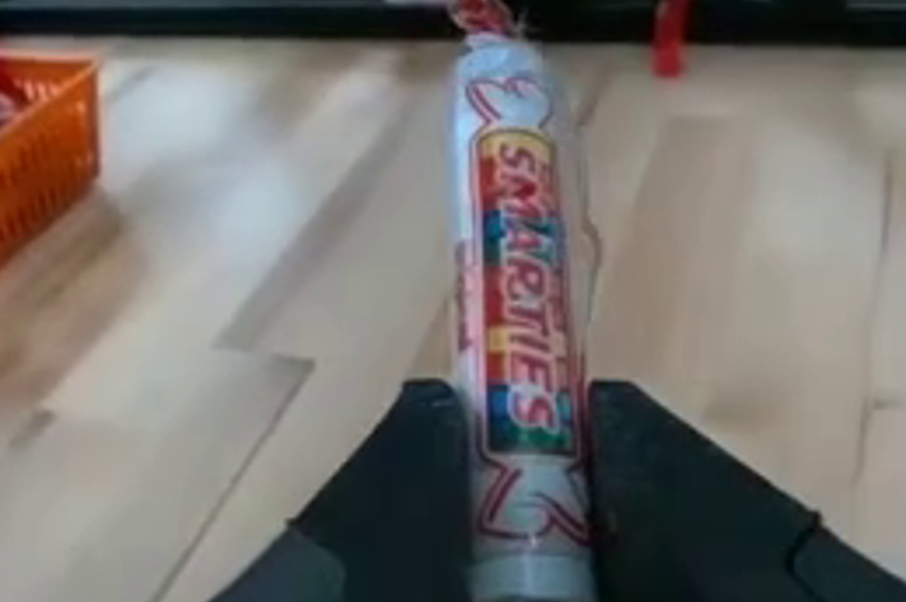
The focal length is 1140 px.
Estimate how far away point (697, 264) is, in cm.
41.3
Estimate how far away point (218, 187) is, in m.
0.52
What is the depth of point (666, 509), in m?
0.08
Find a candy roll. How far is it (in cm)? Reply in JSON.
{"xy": [512, 309], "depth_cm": 10.7}
